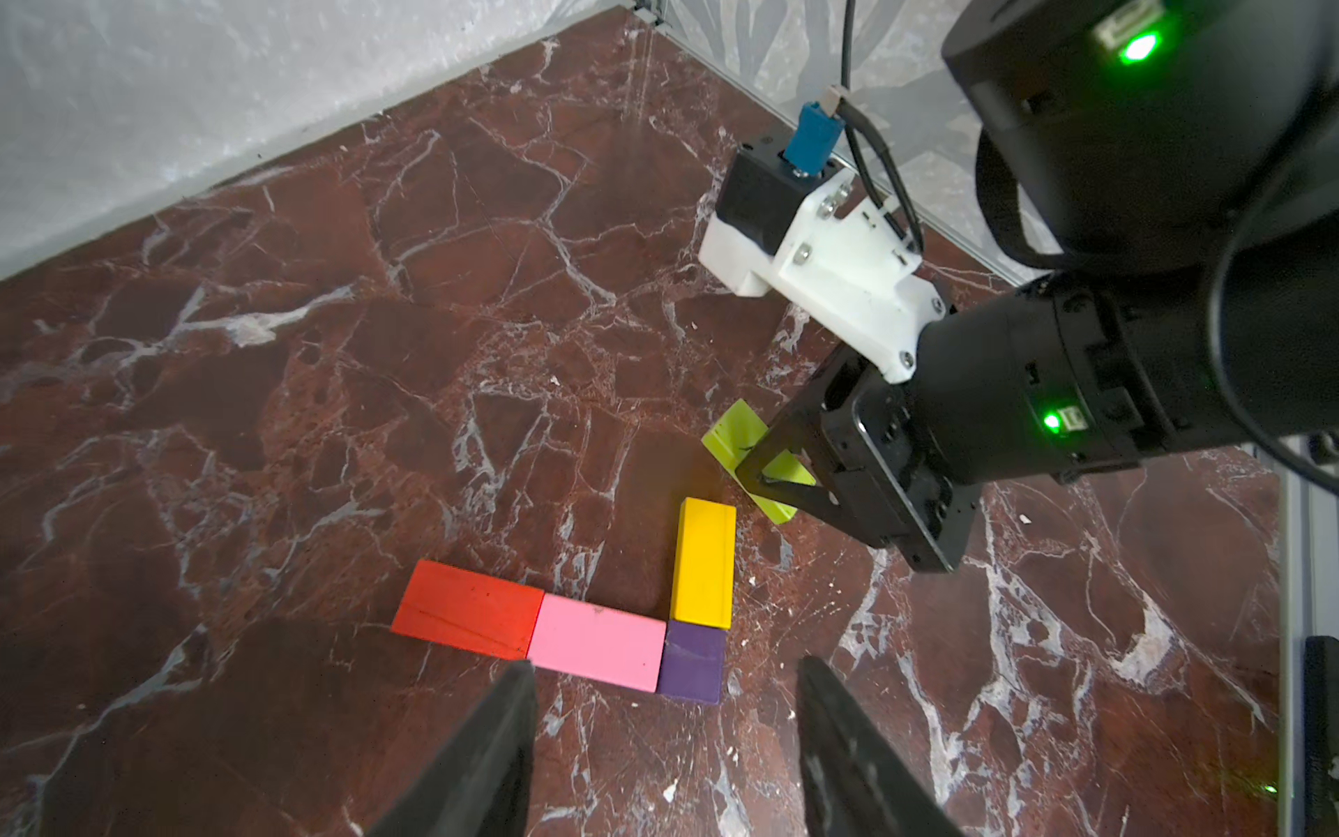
How far back from the lens is the purple cube at <693, 663>?
(A) 9 in
(B) 18 in
Answer: (A) 9 in
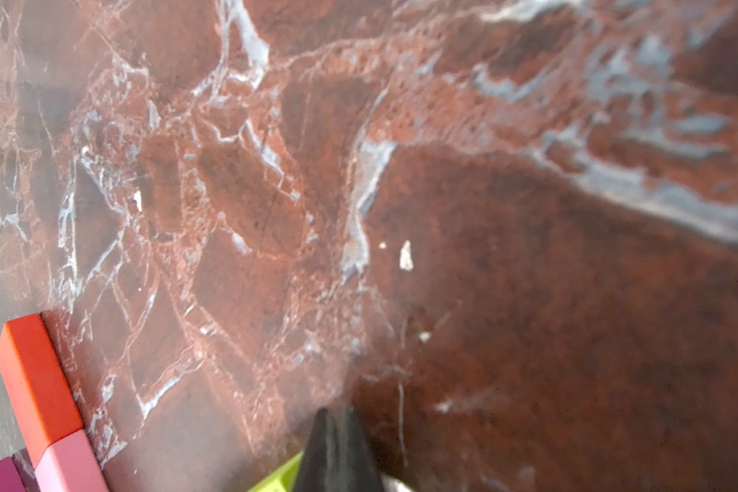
How far back from the lens is the red bar at <36, 380>?
(A) 7 in
(B) 2 in
(C) 3 in
Answer: (A) 7 in
